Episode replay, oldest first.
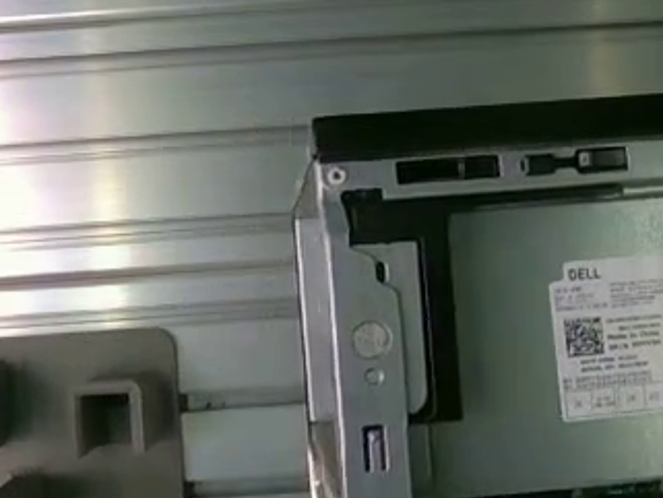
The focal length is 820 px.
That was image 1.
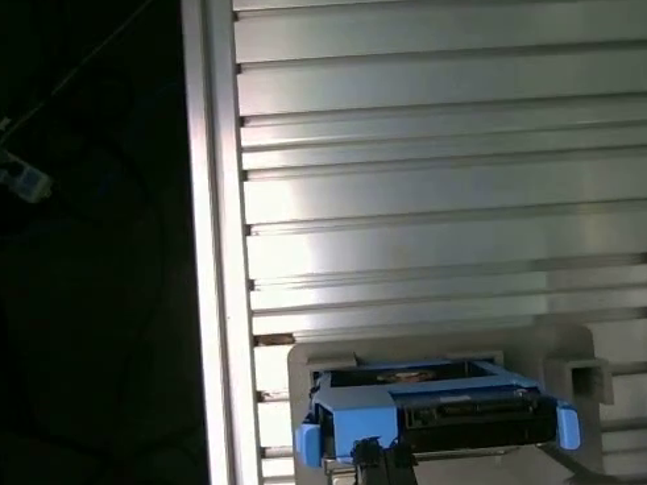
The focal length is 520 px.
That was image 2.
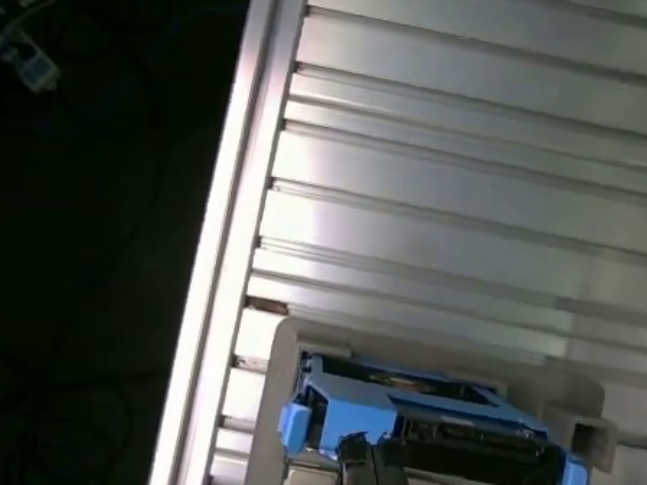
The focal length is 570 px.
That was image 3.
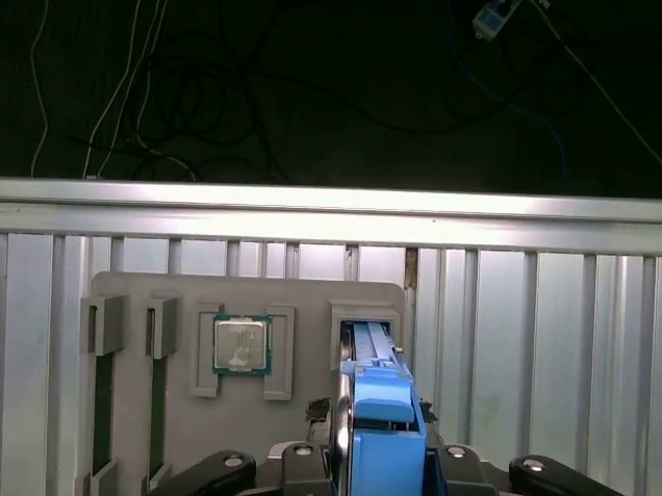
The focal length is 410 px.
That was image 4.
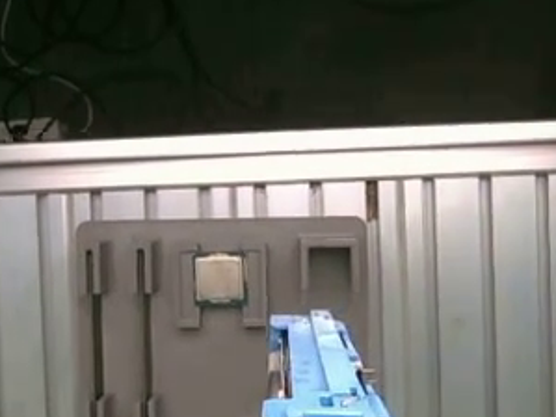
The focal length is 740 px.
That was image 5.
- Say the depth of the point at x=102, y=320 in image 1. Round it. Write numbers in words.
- Thirty-seven centimetres.
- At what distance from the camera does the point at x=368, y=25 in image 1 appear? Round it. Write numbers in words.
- Thirty-eight centimetres.
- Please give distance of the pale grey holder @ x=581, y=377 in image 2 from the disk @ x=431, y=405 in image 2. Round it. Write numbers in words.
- Eighteen centimetres.
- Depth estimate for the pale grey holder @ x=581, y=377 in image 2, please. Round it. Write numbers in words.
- Thirty-four centimetres.
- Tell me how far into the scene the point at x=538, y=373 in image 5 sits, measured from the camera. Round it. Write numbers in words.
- Fifty-two centimetres.
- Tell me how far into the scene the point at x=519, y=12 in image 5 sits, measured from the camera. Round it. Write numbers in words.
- One hundred thirty-four centimetres.
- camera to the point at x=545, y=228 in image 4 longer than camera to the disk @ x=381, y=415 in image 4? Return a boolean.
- True
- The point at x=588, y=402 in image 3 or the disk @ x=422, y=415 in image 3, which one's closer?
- The disk @ x=422, y=415 in image 3.
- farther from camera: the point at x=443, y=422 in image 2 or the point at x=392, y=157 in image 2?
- The point at x=392, y=157 in image 2.
